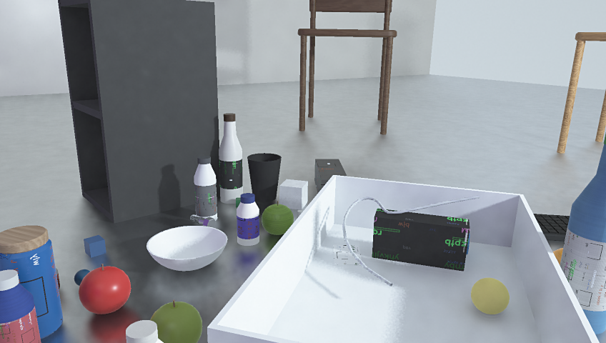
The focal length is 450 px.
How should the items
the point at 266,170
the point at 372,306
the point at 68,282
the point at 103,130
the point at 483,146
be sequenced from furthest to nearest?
1. the point at 483,146
2. the point at 266,170
3. the point at 103,130
4. the point at 68,282
5. the point at 372,306

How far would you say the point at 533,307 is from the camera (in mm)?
723

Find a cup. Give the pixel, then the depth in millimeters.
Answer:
(264, 175), 1172 millimeters

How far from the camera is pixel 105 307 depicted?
68.1 cm

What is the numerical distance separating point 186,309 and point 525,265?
0.588 m

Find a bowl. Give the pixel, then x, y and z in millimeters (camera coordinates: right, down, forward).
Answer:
[187,246], at (-233, 153, 914)

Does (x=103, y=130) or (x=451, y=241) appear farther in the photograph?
(x=103, y=130)

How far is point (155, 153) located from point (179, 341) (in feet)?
1.913

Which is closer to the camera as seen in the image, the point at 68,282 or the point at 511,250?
the point at 68,282

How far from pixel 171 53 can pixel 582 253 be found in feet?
2.950

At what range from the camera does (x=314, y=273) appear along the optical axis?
0.836m

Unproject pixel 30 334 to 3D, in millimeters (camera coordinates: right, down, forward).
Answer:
(-352, 210, 584)

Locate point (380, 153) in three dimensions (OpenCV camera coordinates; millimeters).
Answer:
(298, -70, 1740)

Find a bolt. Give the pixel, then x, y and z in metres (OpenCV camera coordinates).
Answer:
(204, 221), at (-0.223, 0.112, 1.018)

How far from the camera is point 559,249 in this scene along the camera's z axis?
79.4cm

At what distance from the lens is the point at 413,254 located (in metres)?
0.872

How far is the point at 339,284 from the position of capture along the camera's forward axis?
31.53 inches

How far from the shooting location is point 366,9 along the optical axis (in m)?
2.308

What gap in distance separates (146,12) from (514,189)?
111.3cm

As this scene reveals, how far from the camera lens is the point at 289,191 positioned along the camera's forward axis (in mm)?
1146
